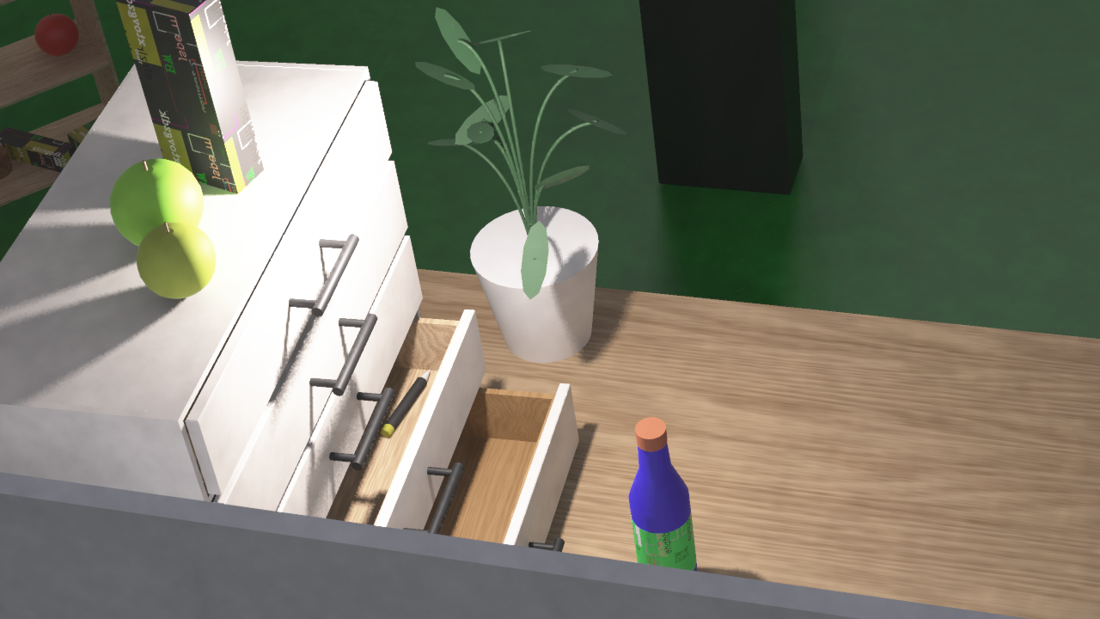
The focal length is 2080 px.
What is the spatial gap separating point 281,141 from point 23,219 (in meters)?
2.071

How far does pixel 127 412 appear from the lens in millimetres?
1711

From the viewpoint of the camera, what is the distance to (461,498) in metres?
2.275

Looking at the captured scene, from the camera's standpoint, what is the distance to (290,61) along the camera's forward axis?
421.4 cm

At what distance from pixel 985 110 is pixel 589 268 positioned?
1.657 metres

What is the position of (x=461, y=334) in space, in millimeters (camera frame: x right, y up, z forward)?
(-93, -27, 2198)

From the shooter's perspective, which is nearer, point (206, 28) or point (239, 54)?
point (206, 28)

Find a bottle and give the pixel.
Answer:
[660,503]

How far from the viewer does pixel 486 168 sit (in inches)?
151.99

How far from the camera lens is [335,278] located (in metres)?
1.889

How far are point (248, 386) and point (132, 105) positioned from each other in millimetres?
399

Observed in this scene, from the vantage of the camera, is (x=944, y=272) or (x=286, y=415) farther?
(x=944, y=272)

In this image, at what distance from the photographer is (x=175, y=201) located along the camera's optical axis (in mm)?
1827

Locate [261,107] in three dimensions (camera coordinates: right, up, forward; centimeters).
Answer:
(-28.0, 19.6, 202.4)

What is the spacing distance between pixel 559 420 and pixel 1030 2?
216.8 centimetres

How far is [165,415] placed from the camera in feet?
5.584

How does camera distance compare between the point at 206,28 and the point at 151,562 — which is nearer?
the point at 151,562

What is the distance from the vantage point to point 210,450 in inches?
68.28
